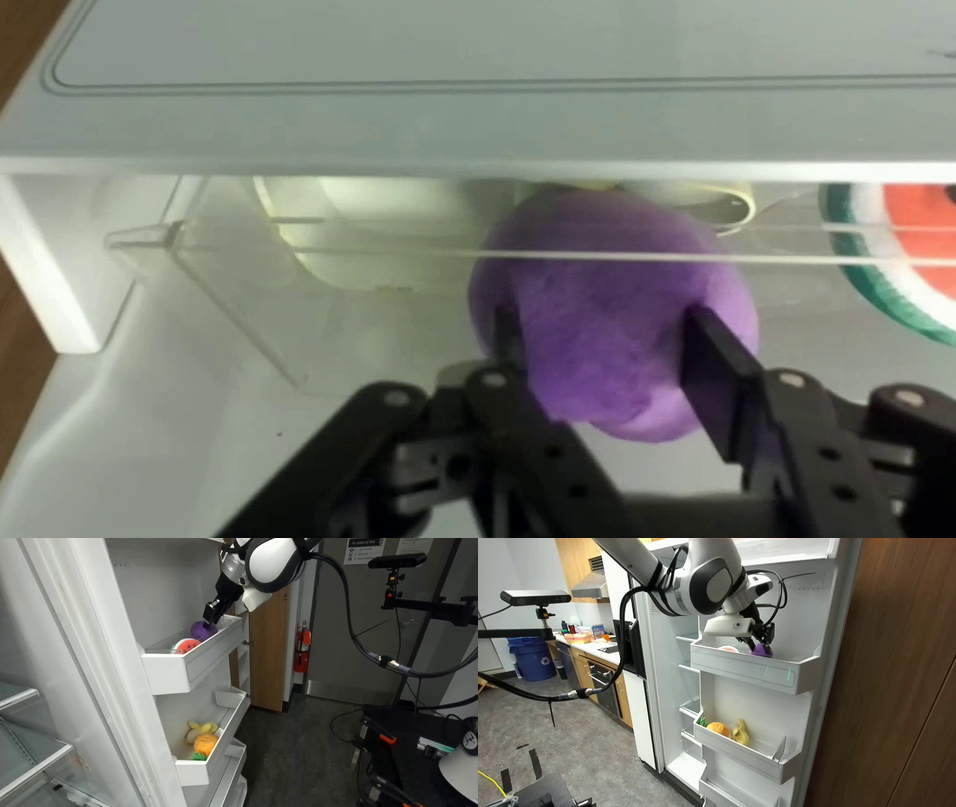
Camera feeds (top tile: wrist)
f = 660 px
Question: Is it the spot at (91, 289) or the spot at (745, 110) that's closer to the camera?
Answer: The spot at (745, 110) is closest.

Question: From the camera, how far is the spot at (151, 535)?
Answer: About 9.1 in.

Question: Which lies at the greater depth: the spot at (888, 375) or the spot at (5, 60)?
Answer: The more distant is the spot at (5, 60).

Question: In this picture, how far from the camera is the spot at (249, 456)?
Answer: Around 10.5 in.

Question: I want to know how far the spot at (47, 323) is from the camera.
Answer: The depth is 7.6 in.

